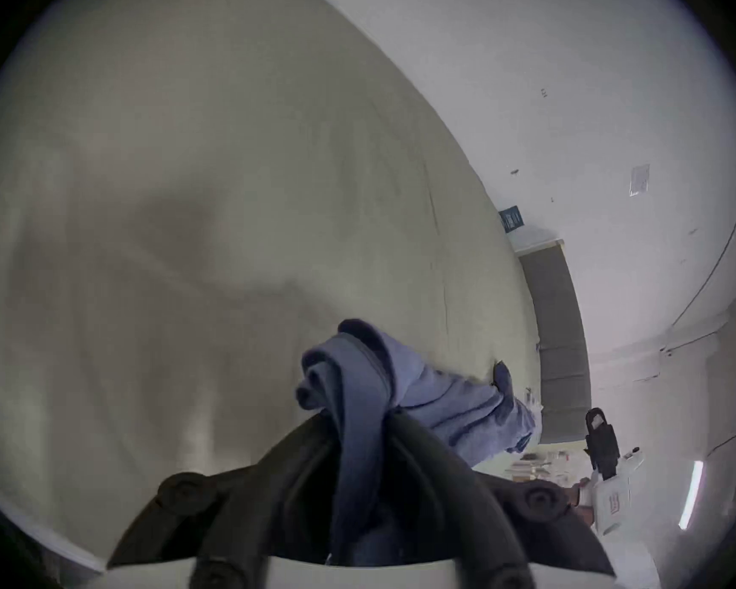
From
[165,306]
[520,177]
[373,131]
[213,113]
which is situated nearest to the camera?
[165,306]

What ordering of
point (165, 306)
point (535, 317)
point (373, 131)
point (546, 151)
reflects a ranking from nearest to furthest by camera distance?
point (165, 306) < point (373, 131) < point (546, 151) < point (535, 317)

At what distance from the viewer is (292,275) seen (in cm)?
14.3

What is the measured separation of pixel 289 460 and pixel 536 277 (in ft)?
5.09

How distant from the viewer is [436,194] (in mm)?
377

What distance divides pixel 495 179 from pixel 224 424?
1.33m

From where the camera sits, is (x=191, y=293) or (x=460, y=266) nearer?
(x=191, y=293)

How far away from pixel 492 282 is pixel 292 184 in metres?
0.54

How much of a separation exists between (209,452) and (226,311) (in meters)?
0.07

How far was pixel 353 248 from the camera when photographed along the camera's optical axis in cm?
18.9

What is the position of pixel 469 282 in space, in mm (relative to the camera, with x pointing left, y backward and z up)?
(-175, -397, 22)

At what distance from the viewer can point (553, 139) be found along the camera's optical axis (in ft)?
2.39

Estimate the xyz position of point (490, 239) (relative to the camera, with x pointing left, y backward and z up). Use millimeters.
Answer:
(-385, -689, 176)

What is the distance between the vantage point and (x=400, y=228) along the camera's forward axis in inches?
9.97

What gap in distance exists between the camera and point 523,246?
1.38 meters

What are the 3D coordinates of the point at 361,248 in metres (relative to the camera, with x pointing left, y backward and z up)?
(0.006, -0.197, 0.038)

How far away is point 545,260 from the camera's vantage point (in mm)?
1216

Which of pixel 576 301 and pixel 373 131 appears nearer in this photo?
pixel 373 131

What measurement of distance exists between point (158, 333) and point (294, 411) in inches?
3.28

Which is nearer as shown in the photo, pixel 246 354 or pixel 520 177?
pixel 246 354

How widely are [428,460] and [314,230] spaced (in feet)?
0.49

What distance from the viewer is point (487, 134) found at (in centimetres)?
82.1

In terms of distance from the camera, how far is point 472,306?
0.38 meters
